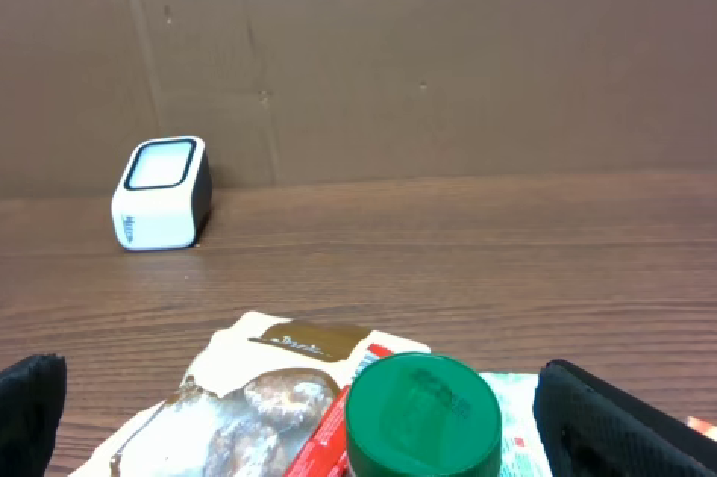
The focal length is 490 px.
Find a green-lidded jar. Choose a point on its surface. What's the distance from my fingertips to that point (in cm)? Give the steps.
Where the fingertips would meet: at (300, 383), depth ≈ 9.5 cm
Green-lidded jar: at (422, 403), depth ≈ 20.9 cm
Forward = object depth − fingertip depth = 20.9 − 9.5 = 11.4 cm
Right of the fingertips ≈ 5.1 cm
Down from the fingertips ≈ 5.1 cm
Straight-line distance = √(forward² + right² + down²) = √(11.4² + 5.1² + 5.1²) = 13.5 cm
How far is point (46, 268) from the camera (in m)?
0.533
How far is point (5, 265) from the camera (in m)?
0.548
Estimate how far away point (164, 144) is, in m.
0.582
